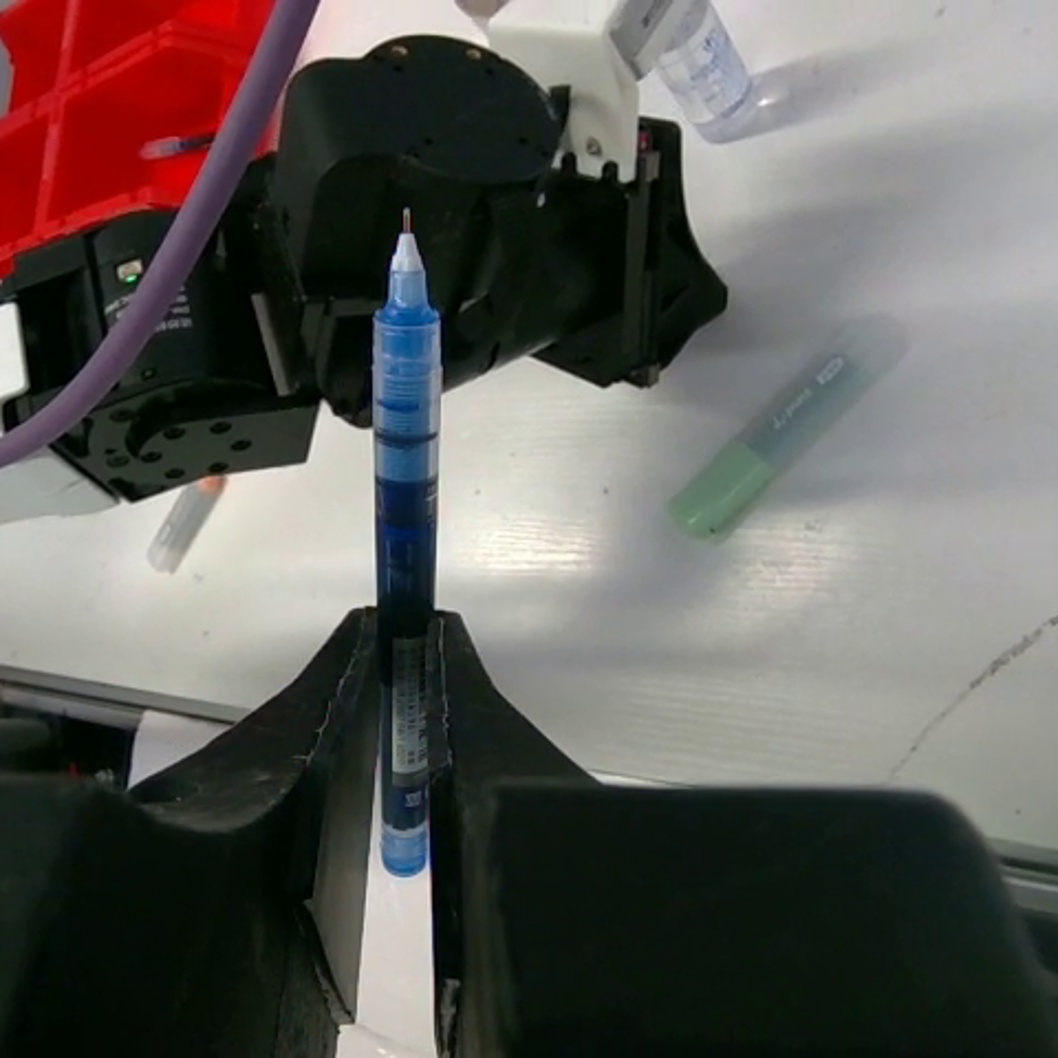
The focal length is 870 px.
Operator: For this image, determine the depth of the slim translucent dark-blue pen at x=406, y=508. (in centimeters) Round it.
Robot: 13 centimeters
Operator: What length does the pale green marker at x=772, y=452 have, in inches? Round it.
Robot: 5 inches
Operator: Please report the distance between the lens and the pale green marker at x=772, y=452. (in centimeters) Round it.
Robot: 37 centimeters
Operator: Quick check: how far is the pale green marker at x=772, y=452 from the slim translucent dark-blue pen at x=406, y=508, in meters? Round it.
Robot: 0.29 meters
